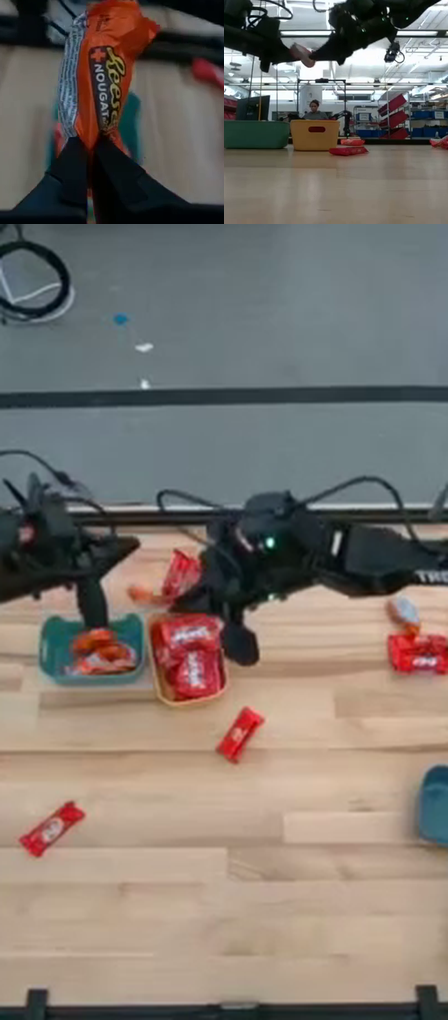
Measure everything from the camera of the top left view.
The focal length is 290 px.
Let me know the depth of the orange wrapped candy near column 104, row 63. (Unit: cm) About 11 centimeters from the camera.
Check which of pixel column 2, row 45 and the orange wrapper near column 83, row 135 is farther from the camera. Pixel column 2, row 45 is the more distant one.
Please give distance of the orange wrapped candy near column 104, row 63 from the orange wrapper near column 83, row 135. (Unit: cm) About 3 centimeters apart.
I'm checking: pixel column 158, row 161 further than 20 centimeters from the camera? Yes.
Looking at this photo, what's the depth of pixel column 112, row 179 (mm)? It's 73 millimeters away.
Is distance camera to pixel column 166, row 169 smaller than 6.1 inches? No.
